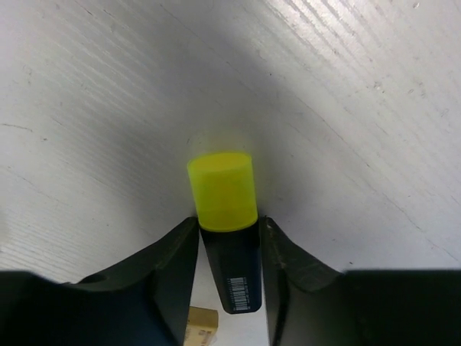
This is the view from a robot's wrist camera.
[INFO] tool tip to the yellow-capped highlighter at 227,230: 0.018m
